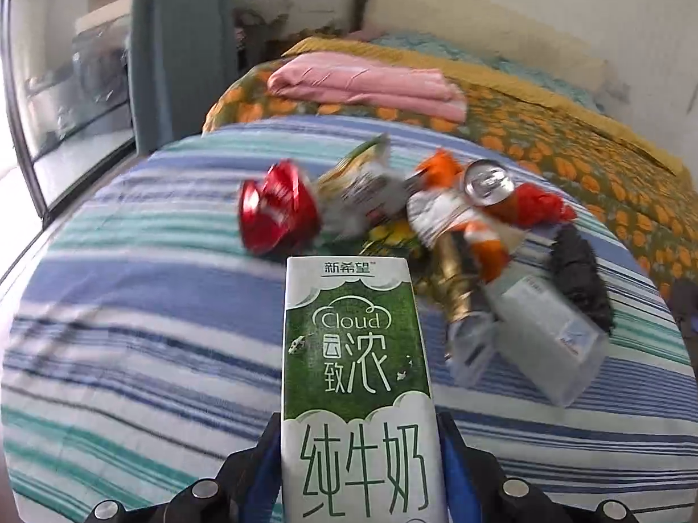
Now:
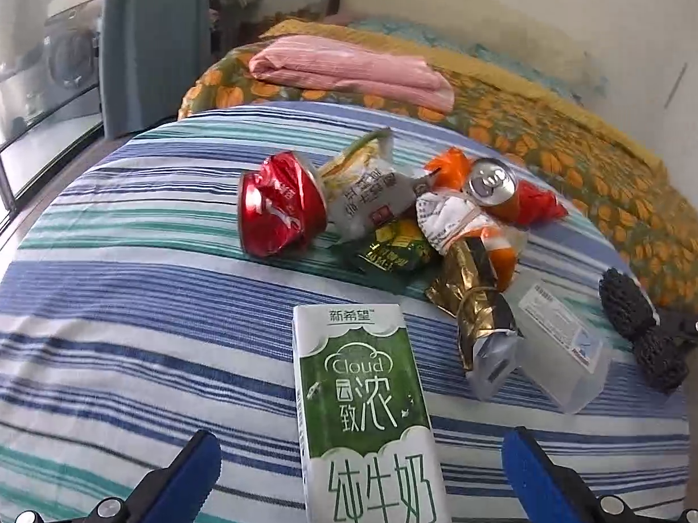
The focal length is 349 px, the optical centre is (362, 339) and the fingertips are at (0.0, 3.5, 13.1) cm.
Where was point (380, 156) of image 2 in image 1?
[376, 160]
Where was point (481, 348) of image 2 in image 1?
[457, 332]
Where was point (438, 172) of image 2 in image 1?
[427, 172]
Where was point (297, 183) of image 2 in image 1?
[293, 187]
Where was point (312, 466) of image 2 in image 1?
[285, 429]
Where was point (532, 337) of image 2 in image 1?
[516, 325]
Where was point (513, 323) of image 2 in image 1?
[490, 308]
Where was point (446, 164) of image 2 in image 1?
[435, 164]
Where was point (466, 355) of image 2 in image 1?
[447, 341]
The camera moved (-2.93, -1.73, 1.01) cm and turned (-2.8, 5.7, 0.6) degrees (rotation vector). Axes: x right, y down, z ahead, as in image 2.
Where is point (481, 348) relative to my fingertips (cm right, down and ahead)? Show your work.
Match in image 1: (457, 332)
Lens distortion: small
Without the rotation = (457, 332) rotated by (2.8, -5.7, -0.6) degrees = (421, 314)
Parallax in x = 421 - 481 = -60 px
Pixels from centre = 421 - 362 = 59 px
Depth = (focal length * move right - pixels from centre * move ahead) / parallax = (349 * (-2.93) - 59 * 1.01) / (-60) = (-1022.57 - 59.59) / (-60) = -1082.16 / (-60) = 18.0 cm
Right of the camera ~ 6.4 cm
Down from the camera ~ 0.5 cm
From the fingertips = (right, down, depth) - fingertips = (6.4, 0.5, 18.0) - (0.0, 3.5, 13.1) = (6.4, -3.0, 4.9) cm
Between the fingers? no
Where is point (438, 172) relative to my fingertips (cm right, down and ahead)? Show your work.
Match in image 1: (427, 172)
Lens distortion: noticeable, but triangulation still works here
Without the rotation = (427, 172) rotated by (2.8, -5.7, -0.6) degrees = (391, 152)
Parallax in x = 391 - 438 = -47 px
Pixels from centre = 391 - 362 = 29 px
Depth = (focal length * move right - pixels from centre * move ahead) / parallax = (349 * (-2.93) - 29 * 1.01) / (-47) = (-1022.57 - 29.29) / (-47) = -1051.86 / (-47) = 22.4 cm
Right of the camera ~ 5.4 cm
Down from the camera ~ -11.9 cm
From the fingertips = (right, down, depth) - fingertips = (5.4, -11.9, 22.4) - (0.0, 3.5, 13.1) = (5.4, -15.4, 9.3) cm
Between the fingers? no
